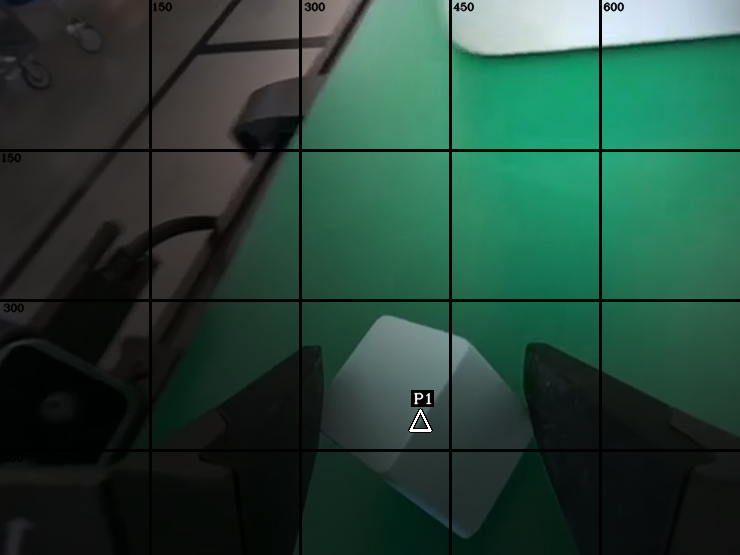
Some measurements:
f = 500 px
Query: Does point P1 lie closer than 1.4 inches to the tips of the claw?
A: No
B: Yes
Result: B
